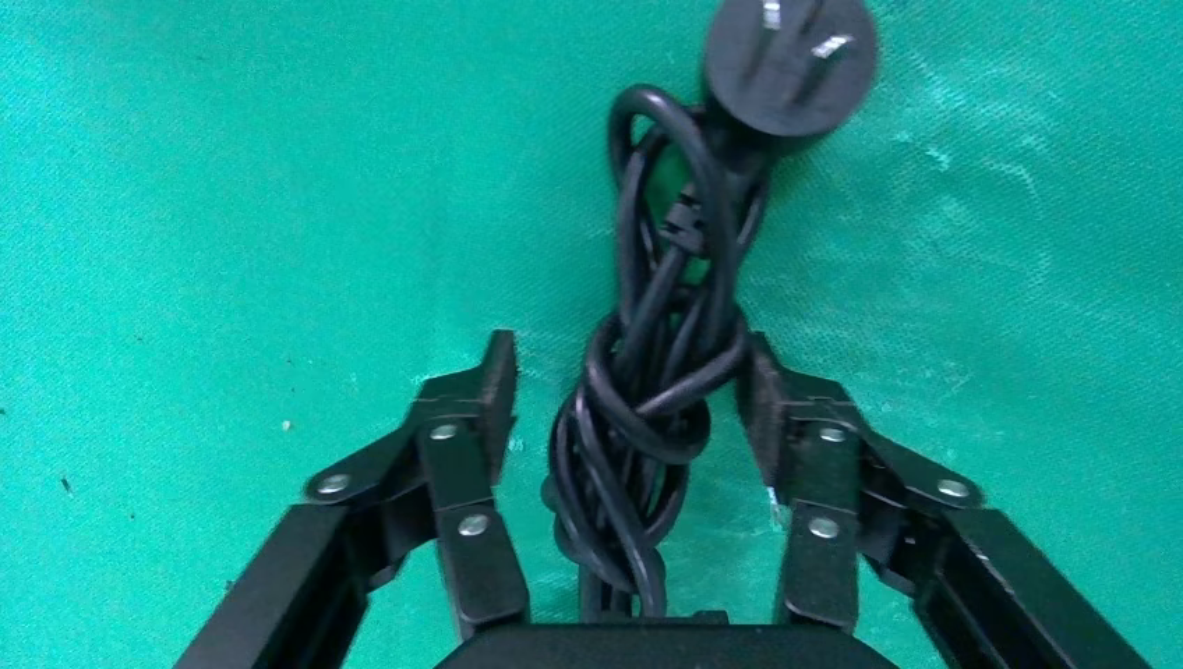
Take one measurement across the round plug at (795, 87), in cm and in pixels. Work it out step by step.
Actual span ≈ 3.2 cm
Endpoints: (703, 87), (869, 87)
Apparent span = 869 − 703 = 166 px
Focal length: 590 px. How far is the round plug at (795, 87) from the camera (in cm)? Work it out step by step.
Depth = focal length × actual span / apparent span = 590 × 3.2 / 166 = 11.4 cm
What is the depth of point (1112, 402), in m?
0.158
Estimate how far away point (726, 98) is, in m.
0.122
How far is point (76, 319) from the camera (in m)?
0.187
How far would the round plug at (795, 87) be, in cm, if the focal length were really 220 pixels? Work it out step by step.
Depth = focal length × actual span / apparent span = 220 × 3.2 / 166 = 4.2 cm
